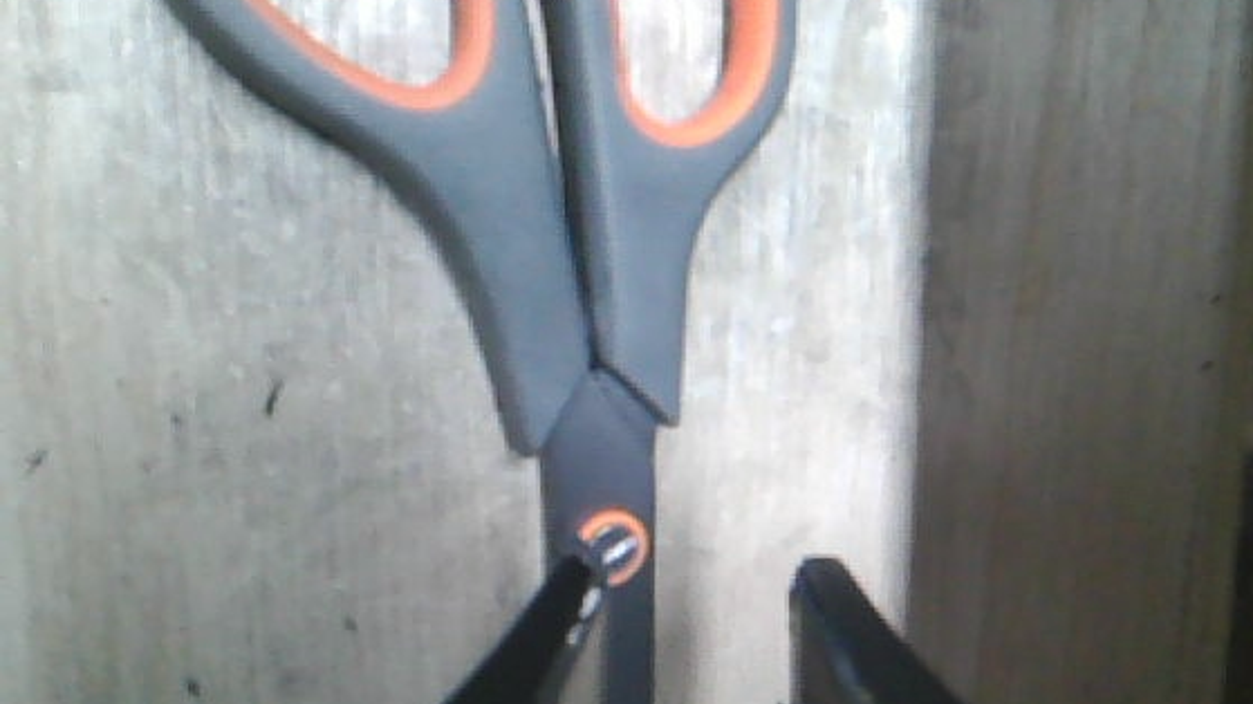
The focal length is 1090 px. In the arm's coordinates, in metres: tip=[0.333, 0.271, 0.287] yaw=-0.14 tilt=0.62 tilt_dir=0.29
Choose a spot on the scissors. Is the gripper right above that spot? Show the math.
Scissors: pixel (561, 160)
Spot straight below the gripper: (548, 534)
Offset right in the picture ≈ 0.003 m
Offset up in the picture ≈ 0.053 m
Picture right, in the arm's axes = (cos(yaw), sin(yaw)) = (cos(-0.14), sin(-0.14)) = (0.990, -0.140)
Picture up, in the arm's axes = (-sin(yaw), cos(yaw)) = (0.140, 0.990)
Move = offset right × picture right + offset up × picture up = 0.003 × (0.990, -0.140) + 0.053 × (0.140, 0.990) = (0.010, 0.052) m
Goal = tip + move = (0.333, 0.271) + (0.010, 0.052) = (0.343, 0.323) m
Distance to move = √(0.010² + 0.052²) = 0.053 m
Lined up (within 0.02 m)? 0.053 ≥ 0.02, so no
